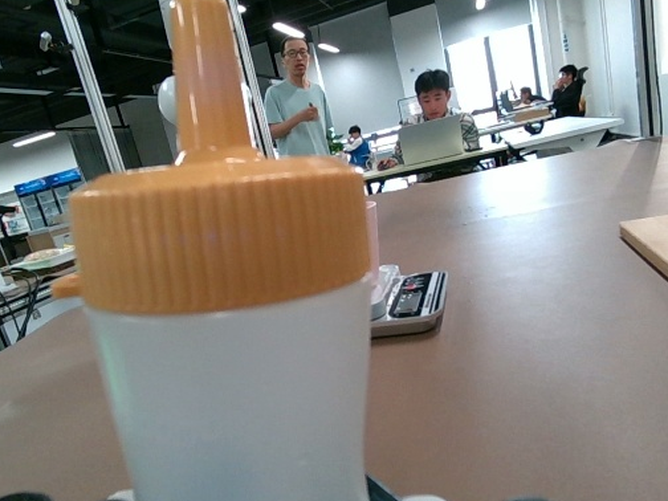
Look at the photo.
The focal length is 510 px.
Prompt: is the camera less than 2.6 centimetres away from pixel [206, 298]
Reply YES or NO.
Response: NO.

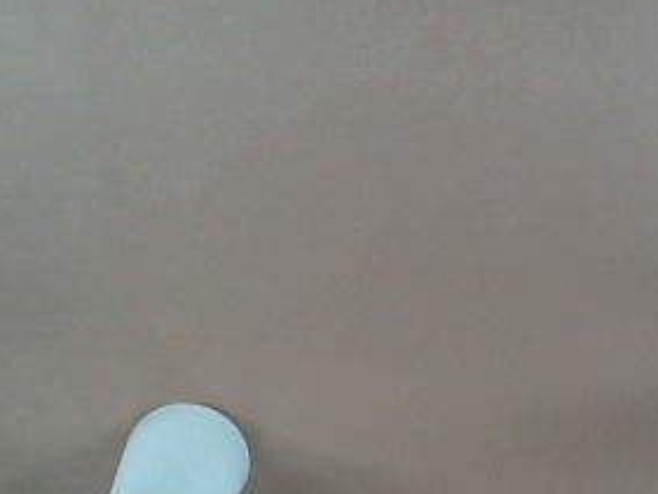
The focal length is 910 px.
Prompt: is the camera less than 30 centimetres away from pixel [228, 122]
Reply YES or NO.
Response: NO.

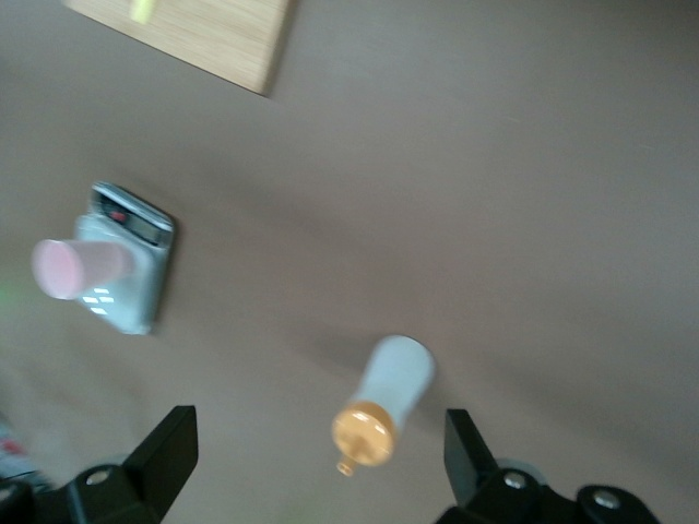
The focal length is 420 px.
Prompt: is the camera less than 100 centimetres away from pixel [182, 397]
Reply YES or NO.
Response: YES.

